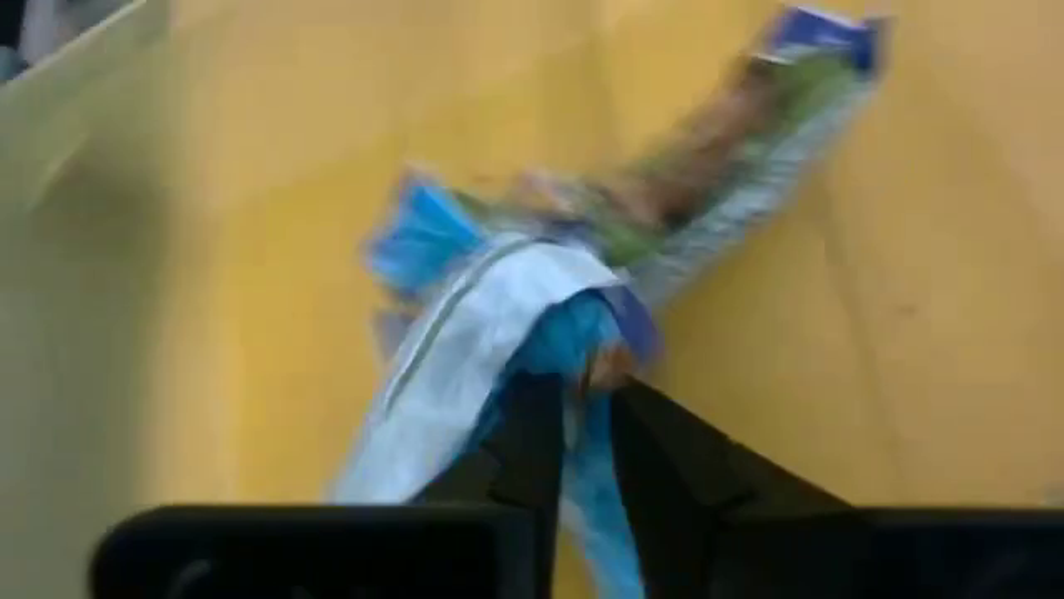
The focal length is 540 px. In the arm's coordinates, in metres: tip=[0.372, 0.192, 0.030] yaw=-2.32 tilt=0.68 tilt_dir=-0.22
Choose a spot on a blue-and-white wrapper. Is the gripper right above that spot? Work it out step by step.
Blue-and-white wrapper: pixel (499, 333)
Going straight down, the gripper lands at: (586, 393)
Error right in the picture ≈ -0.012 m
Error up in the picture ≈ 0.010 m
Picture right, in the arm's axes = (cos(yaw), sin(yaw)) = (cos(-2.32), sin(-2.32)) = (-0.681, -0.732)
Picture up, in the arm's axes = (-sin(yaw), cos(yaw)) = (0.732, -0.681)
Move = error right × picture right + error up × picture up = -0.012 × (-0.681, -0.732) + 0.010 × (0.732, -0.681) = (0.015, 0.002) m
Goal = tip + move = (0.372, 0.192) + (0.015, 0.002) = (0.387, 0.194) m
Distance to move = √(0.015² + 0.002²) = 0.015 m
Lined up (within 0.02 m)? 0.015 < 0.02, so yes
